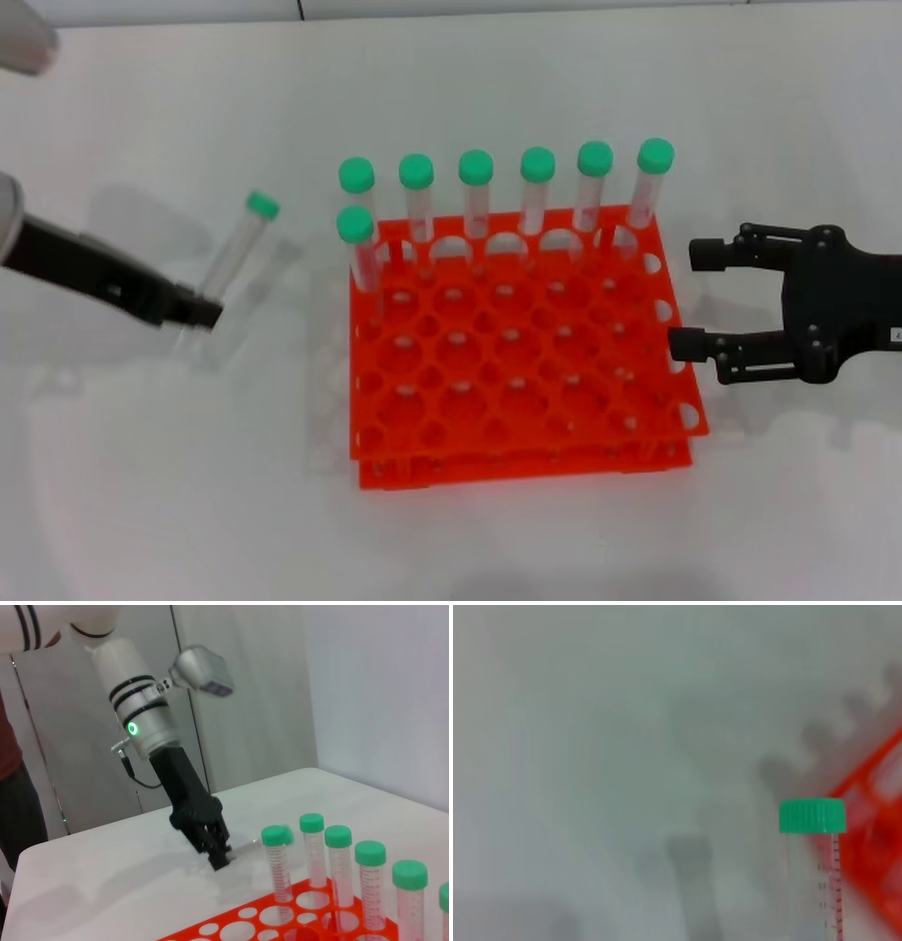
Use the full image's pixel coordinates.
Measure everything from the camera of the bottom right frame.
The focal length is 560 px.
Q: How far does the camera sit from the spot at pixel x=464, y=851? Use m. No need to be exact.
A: 0.23
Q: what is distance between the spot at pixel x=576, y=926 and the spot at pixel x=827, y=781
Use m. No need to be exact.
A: 0.15
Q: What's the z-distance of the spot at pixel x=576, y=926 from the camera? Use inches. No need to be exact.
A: 9
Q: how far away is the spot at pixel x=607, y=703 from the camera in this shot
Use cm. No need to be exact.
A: 28
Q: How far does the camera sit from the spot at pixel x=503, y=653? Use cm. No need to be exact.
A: 27
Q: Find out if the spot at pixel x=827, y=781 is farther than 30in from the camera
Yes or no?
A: no
